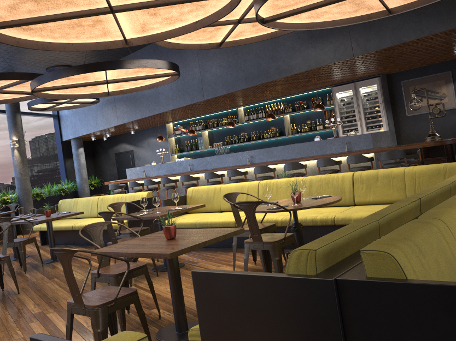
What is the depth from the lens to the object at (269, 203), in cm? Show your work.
Edges: (260, 204), (277, 203)
Real size across the view ~ 19.5 cm
Size in pixels = sqrt((277 - 260)**2 + (204 - 203)**2) = 17 px
Focal length ~ 480 px
Distance from the camera = focal length * real size / size in pixels = 480 * 19.5 / 17 = 550.6 cm
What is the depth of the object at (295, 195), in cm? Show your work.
Edges: (294, 184), (297, 204)
Real size across the view ~ 21.0 cm
Size in pixels = sqrt((297 - 294)**2 + (204 - 184)**2) = 20 px
Distance from the camera = focal length * real size / size in pixels = 480 * 21.0 / 20 = 504.0 cm
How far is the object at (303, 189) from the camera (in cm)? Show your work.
Edges: (303, 180), (302, 199)
Real size across the view ~ 21.9 cm
Size in pixels = sqrt((303 - 302)**2 + (199 - 180)**2) = 19 px
Distance from the camera = focal length * real size / size in pixels = 480 * 21.9 / 19 = 553.3 cm
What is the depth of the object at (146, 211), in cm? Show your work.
Edges: (136, 212), (153, 210)
Real size across the view ~ 23.5 cm
Size in pixels = sqrt((153 - 136)**2 + (212 - 210)**2) = 17 px
Distance from the camera = focal length * real size / size in pixels = 480 * 23.5 / 17 = 663.5 cm
